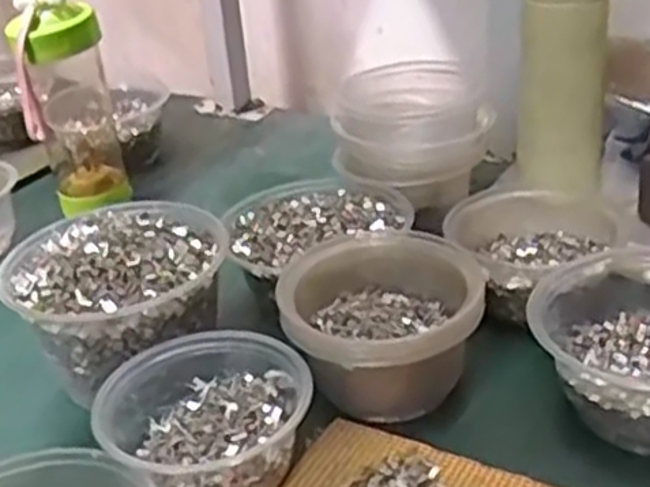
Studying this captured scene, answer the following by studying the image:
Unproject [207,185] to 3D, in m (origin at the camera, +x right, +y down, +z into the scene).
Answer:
(-0.104, -0.052, 0.805)

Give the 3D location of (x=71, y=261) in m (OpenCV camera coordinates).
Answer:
(-0.159, 0.012, 0.564)

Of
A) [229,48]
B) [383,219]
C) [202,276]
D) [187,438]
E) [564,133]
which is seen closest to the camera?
[187,438]

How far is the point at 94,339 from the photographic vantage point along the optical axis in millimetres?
524

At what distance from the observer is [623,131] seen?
772 mm

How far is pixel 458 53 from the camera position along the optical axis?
873mm

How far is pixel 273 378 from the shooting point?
0.513 metres

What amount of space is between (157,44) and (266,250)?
0.637m

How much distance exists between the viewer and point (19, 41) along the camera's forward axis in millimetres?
714

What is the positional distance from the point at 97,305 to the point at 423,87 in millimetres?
334

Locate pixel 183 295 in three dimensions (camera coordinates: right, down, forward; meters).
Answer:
(-0.085, 0.031, 0.541)

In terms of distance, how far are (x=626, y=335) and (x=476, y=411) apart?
115mm

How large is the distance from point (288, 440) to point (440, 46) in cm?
54.4

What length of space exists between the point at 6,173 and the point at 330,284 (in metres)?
0.352

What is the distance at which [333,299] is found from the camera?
1.892 ft

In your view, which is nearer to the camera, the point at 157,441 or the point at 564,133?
the point at 157,441

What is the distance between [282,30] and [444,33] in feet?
0.679

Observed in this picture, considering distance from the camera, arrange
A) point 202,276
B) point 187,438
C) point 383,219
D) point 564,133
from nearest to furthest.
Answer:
point 187,438 → point 202,276 → point 383,219 → point 564,133

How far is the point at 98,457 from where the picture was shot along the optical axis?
1.464 ft

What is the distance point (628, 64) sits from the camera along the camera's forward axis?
785mm

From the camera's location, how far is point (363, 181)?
68.3cm

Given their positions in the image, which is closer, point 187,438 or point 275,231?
point 187,438

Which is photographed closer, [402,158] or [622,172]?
[402,158]
